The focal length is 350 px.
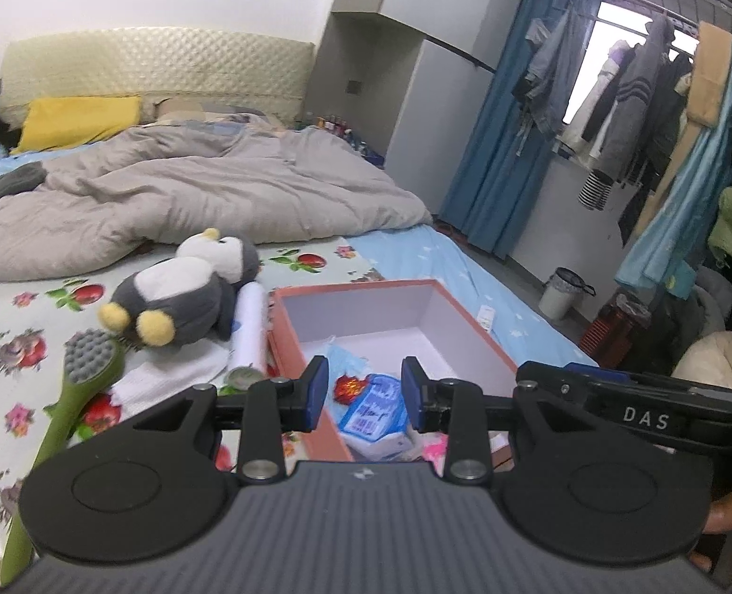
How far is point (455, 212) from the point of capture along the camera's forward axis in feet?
8.612

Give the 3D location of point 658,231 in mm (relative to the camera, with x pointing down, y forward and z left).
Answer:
(-218, 918, -1045)

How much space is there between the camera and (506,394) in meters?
0.518

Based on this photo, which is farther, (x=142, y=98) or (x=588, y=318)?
(x=588, y=318)

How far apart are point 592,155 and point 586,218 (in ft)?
2.576

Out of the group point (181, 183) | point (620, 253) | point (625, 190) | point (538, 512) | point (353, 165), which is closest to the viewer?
point (538, 512)

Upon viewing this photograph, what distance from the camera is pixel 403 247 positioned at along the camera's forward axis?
39.51 inches

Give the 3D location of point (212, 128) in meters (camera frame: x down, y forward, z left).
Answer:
(-0.553, 0.992, 0.510)

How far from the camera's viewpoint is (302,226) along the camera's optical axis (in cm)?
83.7

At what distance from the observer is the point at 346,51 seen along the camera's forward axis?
1.825 meters

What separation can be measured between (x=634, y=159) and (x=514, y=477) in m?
1.435

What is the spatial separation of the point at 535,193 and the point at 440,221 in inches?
31.73

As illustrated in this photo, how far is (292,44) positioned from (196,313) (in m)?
1.868

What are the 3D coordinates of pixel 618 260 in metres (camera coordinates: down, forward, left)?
(-0.215, 1.830, -1.616)

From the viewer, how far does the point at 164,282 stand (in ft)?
1.532

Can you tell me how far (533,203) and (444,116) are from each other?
88.5cm

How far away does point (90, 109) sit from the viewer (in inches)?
43.05

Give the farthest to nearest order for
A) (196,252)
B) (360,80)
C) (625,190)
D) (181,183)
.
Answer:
1. (360,80)
2. (625,190)
3. (181,183)
4. (196,252)

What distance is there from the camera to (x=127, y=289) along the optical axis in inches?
17.97

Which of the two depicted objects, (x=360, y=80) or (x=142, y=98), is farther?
(x=360, y=80)

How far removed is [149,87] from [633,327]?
272.6 centimetres

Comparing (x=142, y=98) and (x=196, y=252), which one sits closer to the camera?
(x=196, y=252)

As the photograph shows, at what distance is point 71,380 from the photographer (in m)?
0.347
